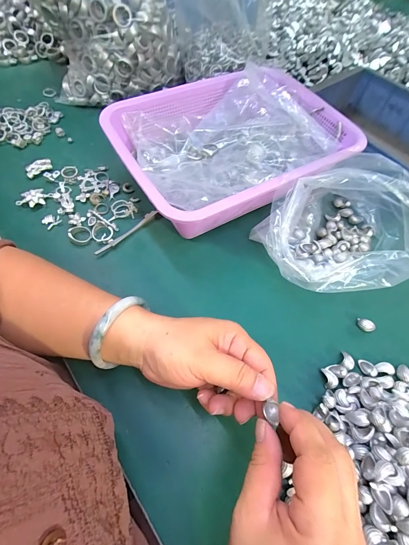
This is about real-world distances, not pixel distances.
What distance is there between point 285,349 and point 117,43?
1.583 feet

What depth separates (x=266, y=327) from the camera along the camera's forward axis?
12.60 inches

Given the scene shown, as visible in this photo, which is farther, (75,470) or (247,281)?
(247,281)

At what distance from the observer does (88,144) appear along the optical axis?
444mm

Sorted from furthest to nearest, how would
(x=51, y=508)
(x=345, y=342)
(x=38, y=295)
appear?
(x=345, y=342)
(x=38, y=295)
(x=51, y=508)

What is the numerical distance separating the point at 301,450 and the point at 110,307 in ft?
0.56

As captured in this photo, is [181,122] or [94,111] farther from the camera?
[94,111]

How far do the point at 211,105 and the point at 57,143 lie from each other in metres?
0.25

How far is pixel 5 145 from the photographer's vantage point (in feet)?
1.42

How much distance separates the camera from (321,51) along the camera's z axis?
1.893ft

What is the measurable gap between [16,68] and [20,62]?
1.4 centimetres

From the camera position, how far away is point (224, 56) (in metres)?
0.46

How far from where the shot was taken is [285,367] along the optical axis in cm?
29.9

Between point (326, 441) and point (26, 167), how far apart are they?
0.47m

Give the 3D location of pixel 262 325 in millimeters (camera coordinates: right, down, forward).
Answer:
(67, 61, 321)

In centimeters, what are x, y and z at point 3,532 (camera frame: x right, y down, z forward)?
(-8.8, 11.3, 12.3)

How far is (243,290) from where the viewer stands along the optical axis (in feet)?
1.11

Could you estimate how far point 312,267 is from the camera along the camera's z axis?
346mm

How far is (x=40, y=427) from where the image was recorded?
160 mm

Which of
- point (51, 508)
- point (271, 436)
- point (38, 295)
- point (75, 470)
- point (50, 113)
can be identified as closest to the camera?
point (51, 508)

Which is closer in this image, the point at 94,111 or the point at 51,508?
the point at 51,508

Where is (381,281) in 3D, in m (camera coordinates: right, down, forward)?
(0.175, 0.008, 0.279)

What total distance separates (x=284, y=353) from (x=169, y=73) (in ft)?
1.60
